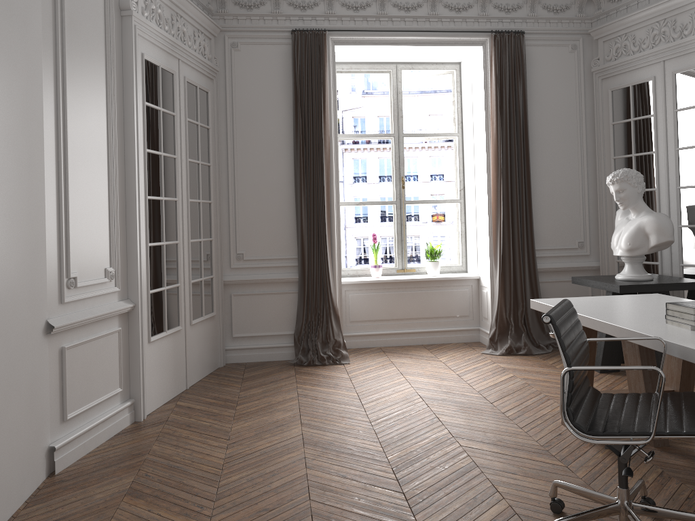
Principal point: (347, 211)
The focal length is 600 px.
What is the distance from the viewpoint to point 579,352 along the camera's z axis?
2.44 meters

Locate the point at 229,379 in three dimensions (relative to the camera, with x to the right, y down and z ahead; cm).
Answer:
(-99, 141, 502)

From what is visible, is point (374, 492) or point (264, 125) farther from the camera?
point (264, 125)

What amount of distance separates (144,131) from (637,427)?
3470mm

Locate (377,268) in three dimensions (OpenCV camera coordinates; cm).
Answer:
(32, 59, 627)

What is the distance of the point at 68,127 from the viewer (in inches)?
135

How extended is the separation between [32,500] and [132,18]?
115 inches

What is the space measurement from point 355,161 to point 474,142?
331 centimetres

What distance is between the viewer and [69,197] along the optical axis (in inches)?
134

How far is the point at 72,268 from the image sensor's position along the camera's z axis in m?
3.43

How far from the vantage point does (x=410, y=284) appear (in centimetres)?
621

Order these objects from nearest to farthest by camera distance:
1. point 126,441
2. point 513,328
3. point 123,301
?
1. point 126,441
2. point 123,301
3. point 513,328

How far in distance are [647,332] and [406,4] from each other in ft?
13.5

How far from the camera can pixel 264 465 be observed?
3221mm

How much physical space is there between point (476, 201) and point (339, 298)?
1791 millimetres

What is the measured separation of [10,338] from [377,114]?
7.30 metres

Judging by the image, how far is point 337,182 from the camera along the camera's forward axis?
578cm

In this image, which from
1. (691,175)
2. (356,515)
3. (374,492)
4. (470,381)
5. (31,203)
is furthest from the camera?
(691,175)

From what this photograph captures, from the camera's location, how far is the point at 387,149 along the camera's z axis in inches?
372

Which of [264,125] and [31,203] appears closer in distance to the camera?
[31,203]

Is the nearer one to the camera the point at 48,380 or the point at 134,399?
the point at 48,380

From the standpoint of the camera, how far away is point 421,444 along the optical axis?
346 centimetres

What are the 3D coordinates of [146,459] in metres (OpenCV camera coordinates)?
(-1.12, 1.38, 3.34)
